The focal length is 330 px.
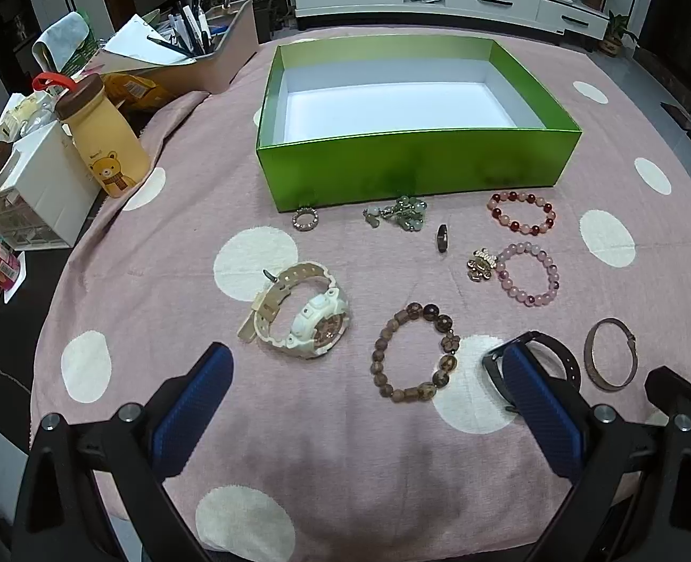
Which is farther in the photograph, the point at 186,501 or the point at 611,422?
the point at 186,501

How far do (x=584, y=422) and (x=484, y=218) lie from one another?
0.229 meters

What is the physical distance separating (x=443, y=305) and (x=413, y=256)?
0.151 ft

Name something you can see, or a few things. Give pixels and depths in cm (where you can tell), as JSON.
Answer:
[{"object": "white watch", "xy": [303, 318], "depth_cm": 19.1}, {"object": "red bead bracelet", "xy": [522, 212]}, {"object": "yellow bear bottle", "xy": [106, 142], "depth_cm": 25.6}, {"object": "pink bead bracelet", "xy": [530, 274]}, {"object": "pink dotted tablecloth", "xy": [164, 254], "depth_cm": 26.7}, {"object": "empty green box", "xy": [420, 163], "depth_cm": 23.9}]

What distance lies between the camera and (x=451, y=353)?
0.212m

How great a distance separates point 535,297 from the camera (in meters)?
0.221

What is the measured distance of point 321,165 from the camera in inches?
9.21

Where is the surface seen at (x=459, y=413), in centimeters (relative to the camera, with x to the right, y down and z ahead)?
(7.3, 8.8, 19.4)

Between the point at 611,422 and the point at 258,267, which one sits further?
the point at 258,267

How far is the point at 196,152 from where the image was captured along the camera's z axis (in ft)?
1.082

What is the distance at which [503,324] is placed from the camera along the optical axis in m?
0.218

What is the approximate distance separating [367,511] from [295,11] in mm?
2032

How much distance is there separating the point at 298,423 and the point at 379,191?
19.1cm

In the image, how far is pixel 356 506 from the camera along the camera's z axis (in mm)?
171

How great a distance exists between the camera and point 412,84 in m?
0.361

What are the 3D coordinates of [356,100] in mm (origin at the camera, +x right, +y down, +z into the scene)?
(11, -214, 348)

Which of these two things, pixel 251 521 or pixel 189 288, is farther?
pixel 189 288

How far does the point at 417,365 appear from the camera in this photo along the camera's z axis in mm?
212
